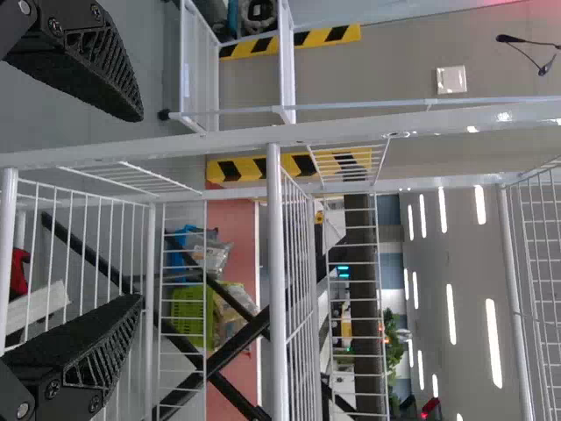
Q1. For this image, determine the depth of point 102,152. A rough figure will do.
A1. 0.3 metres

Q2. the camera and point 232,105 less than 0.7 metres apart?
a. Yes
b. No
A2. b.

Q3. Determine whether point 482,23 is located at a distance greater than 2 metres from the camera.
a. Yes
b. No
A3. b.

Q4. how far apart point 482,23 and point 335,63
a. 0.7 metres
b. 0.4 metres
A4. a.

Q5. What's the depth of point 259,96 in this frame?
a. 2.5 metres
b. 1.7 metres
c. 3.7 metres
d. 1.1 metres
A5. b.

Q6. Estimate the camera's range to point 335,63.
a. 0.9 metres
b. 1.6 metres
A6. b.

